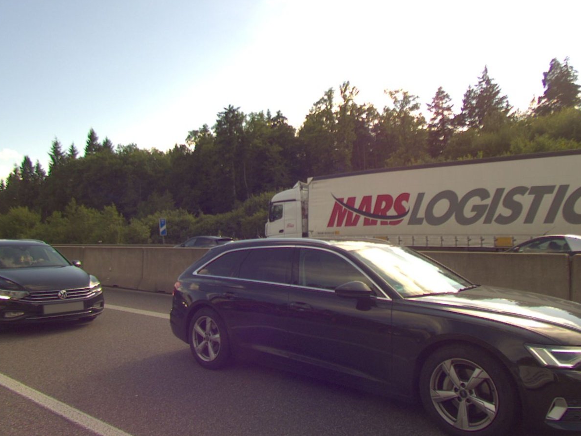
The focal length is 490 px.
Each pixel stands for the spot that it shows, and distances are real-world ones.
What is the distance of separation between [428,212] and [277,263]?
49.2ft

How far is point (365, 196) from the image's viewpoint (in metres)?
20.9

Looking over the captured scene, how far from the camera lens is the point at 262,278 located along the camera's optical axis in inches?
200

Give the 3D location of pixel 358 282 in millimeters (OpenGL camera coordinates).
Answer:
(739, -688, -5338)

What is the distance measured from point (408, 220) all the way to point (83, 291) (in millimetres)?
14470

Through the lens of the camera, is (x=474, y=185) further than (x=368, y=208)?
No

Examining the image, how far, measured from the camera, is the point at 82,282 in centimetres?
766

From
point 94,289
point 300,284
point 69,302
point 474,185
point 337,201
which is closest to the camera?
point 300,284

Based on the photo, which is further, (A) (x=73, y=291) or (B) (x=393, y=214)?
(B) (x=393, y=214)

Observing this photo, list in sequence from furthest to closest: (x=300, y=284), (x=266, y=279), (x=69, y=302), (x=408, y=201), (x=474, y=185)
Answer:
(x=408, y=201)
(x=474, y=185)
(x=69, y=302)
(x=266, y=279)
(x=300, y=284)

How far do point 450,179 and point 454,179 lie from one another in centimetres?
13

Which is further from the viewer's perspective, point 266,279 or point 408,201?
point 408,201

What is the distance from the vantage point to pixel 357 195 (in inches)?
835

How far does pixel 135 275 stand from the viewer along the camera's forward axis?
1372cm

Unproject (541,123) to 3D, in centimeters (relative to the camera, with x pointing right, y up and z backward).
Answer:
(2858, 1044, -5675)

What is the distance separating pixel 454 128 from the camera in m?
63.9

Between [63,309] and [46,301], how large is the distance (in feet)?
0.91

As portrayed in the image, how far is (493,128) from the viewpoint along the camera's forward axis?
64.8 metres

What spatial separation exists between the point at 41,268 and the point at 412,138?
6569cm

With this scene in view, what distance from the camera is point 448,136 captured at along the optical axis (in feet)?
209

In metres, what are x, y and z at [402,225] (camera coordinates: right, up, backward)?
(4.55, -0.29, -19.81)

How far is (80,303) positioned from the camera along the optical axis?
7.67m

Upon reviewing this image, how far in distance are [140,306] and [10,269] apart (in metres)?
2.77
